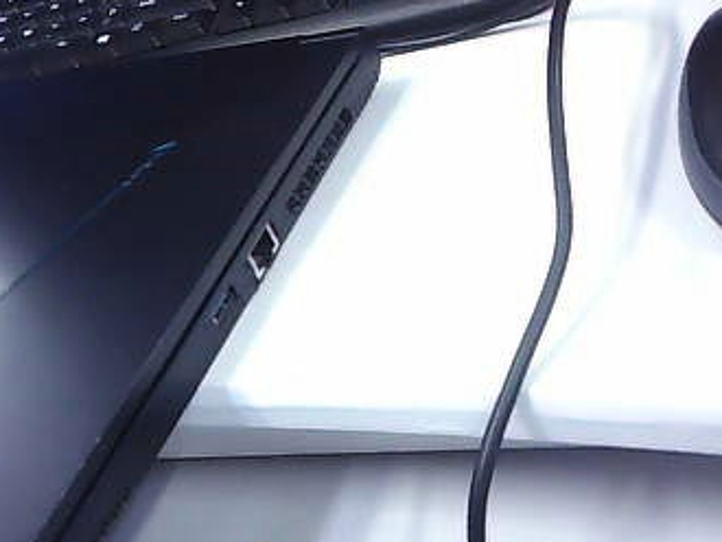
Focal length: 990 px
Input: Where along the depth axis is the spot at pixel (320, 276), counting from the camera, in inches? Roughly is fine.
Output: 12
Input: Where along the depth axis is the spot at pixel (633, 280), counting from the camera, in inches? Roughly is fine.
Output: 10
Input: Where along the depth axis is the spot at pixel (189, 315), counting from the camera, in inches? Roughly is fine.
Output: 11
